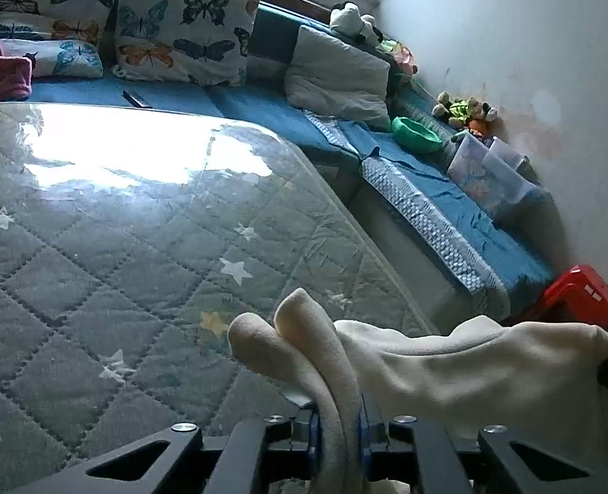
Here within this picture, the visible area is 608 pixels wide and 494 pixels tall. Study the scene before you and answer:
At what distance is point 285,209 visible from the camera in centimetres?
42.3

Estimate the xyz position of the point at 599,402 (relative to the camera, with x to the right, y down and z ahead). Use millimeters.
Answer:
(184, 92, 198)

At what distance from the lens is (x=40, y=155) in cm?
32.7

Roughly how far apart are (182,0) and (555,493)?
1.798 m

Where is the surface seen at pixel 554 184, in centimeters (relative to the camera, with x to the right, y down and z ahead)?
(118.6, -33.7, 172.8)

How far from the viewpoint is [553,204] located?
173.3 cm

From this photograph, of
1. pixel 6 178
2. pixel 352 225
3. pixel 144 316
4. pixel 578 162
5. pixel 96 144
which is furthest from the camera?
pixel 578 162

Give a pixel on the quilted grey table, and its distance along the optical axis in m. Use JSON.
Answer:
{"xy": [57, 254], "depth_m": 0.256}

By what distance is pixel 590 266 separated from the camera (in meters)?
1.547

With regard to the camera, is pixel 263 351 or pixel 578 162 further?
pixel 578 162

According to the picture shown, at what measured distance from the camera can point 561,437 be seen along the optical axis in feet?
0.631

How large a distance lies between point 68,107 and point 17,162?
13.6 centimetres

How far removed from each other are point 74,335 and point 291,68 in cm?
190.8

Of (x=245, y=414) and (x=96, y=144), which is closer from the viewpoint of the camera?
(x=245, y=414)

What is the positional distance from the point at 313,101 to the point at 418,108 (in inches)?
25.62

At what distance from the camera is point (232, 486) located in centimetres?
6.9

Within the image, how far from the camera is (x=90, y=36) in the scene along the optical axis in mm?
1304

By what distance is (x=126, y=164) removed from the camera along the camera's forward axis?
1.215ft

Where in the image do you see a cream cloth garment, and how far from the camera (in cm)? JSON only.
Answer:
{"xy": [477, 372], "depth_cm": 20.5}
